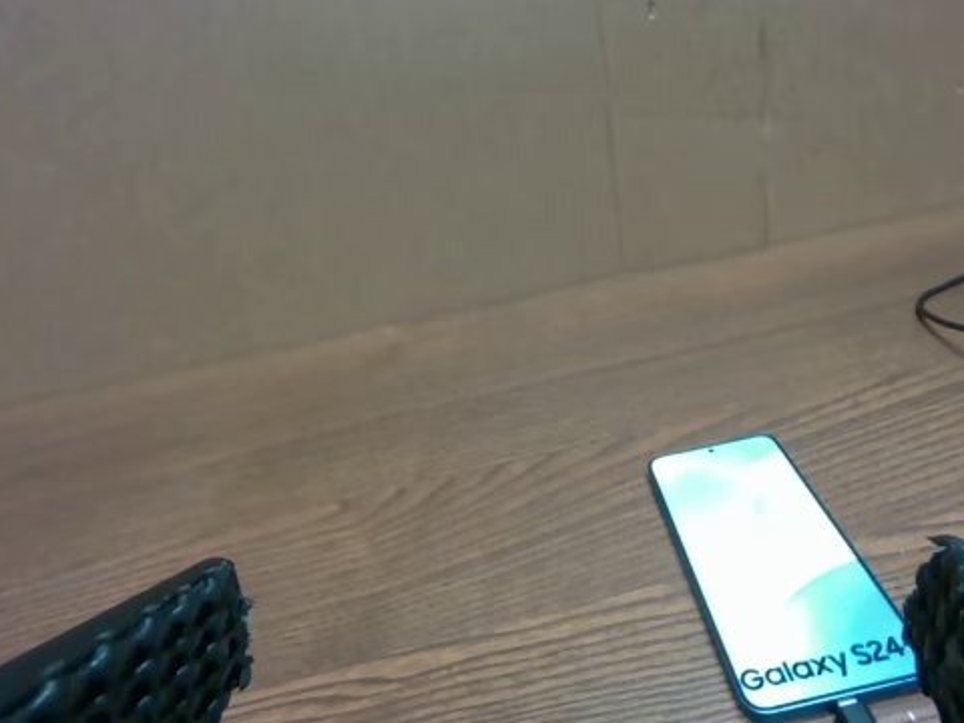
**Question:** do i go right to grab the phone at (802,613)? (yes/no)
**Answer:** yes

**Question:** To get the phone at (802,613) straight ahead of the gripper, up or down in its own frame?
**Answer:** down

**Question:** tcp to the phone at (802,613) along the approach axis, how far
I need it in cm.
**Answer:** roughly 12.8 cm

